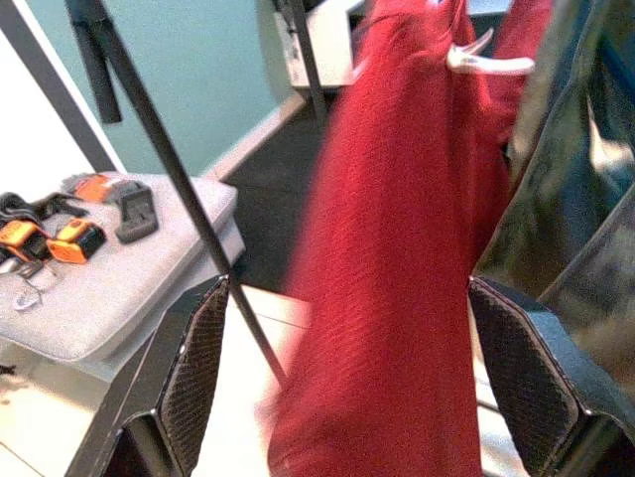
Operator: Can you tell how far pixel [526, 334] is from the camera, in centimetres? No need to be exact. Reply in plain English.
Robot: The estimated depth of pixel [526, 334] from the camera is 8 centimetres.
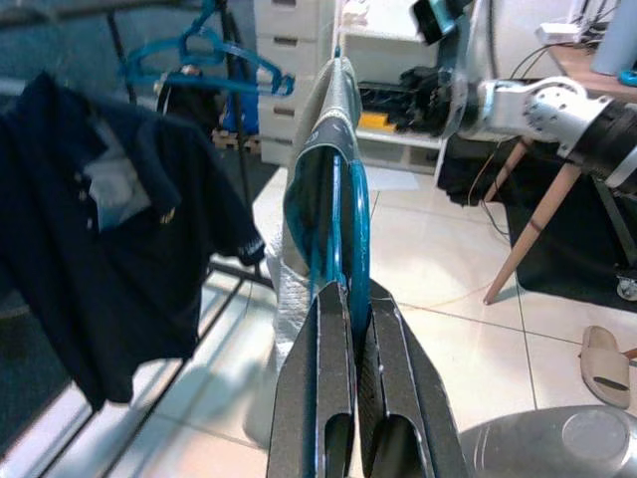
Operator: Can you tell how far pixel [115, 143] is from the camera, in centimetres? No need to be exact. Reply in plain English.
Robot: The estimated depth of pixel [115, 143] from the camera is 55 centimetres.
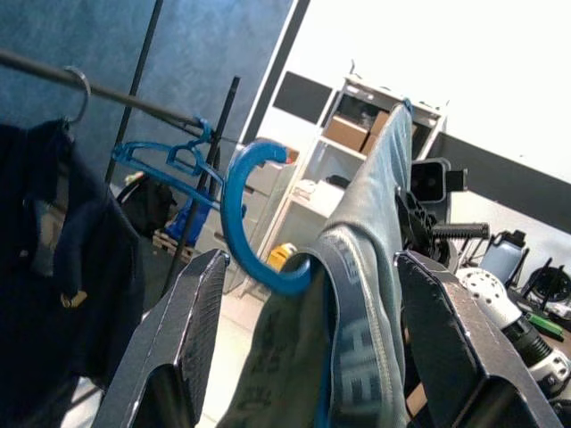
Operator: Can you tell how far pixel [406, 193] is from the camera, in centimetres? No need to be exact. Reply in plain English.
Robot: The estimated depth of pixel [406, 193] from the camera is 28 centimetres.
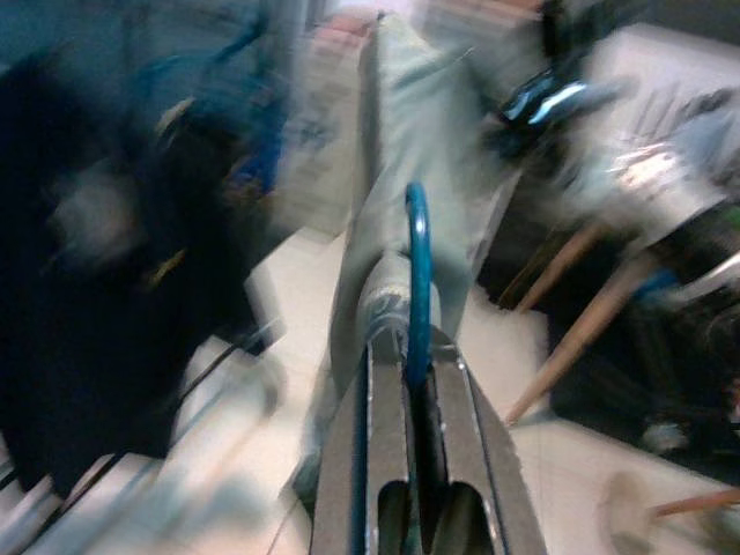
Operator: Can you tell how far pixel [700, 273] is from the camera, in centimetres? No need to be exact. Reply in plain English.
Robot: The estimated depth of pixel [700, 273] from the camera is 34 centimetres.
